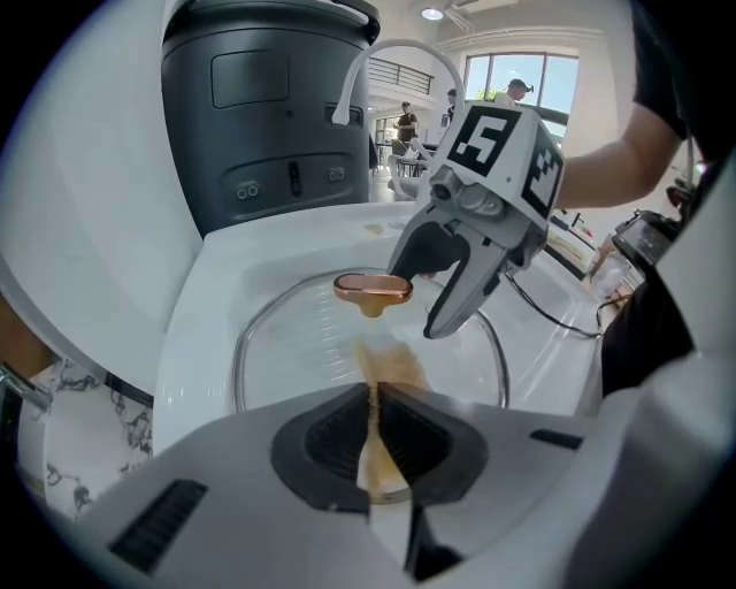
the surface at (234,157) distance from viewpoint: 9.8in.
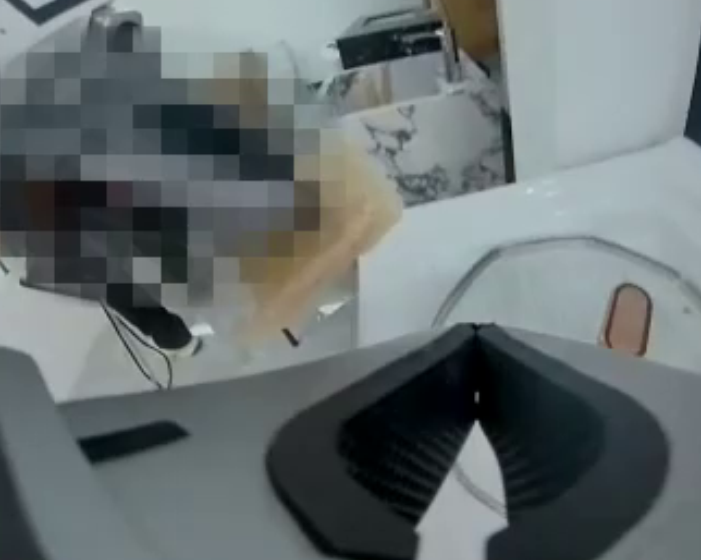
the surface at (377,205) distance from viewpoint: 5.4in.
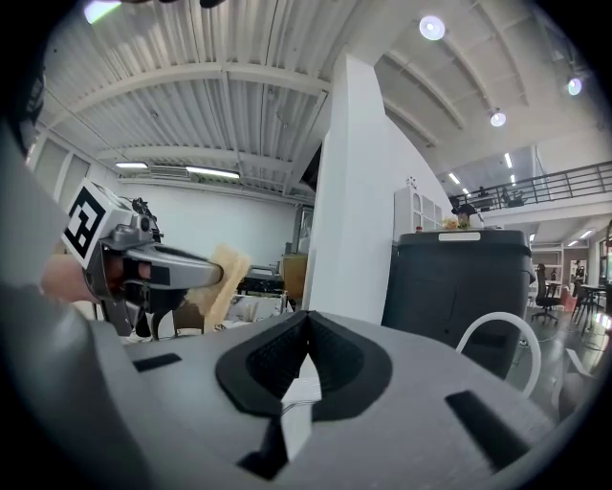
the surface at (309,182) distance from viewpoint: 121.9in.
